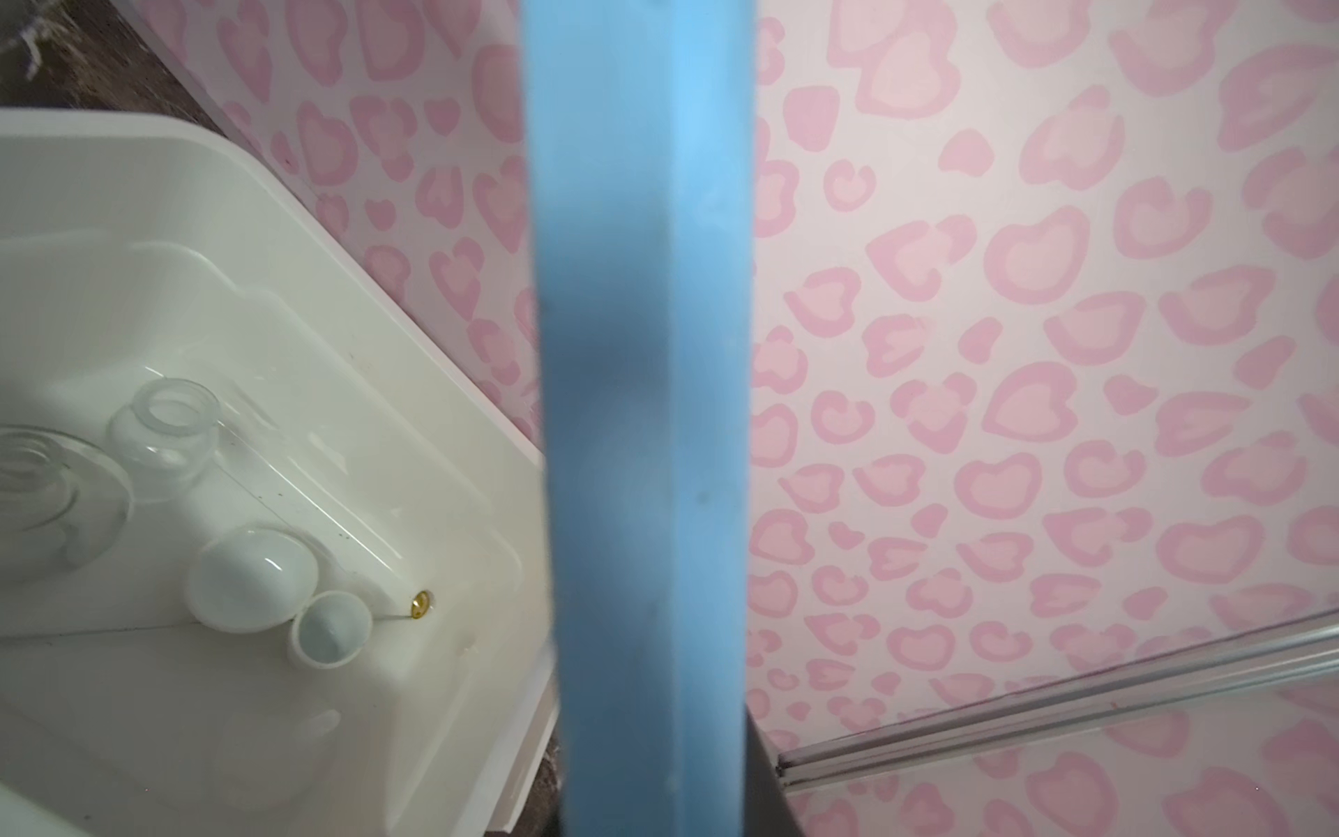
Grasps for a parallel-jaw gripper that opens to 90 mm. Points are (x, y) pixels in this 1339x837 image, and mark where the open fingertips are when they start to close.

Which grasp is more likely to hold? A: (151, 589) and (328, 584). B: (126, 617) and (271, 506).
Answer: A

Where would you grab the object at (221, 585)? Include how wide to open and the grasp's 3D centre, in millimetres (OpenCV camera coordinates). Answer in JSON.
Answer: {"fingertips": [[192, 662], [323, 547]], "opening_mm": 89, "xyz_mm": [-260, 108, 304]}

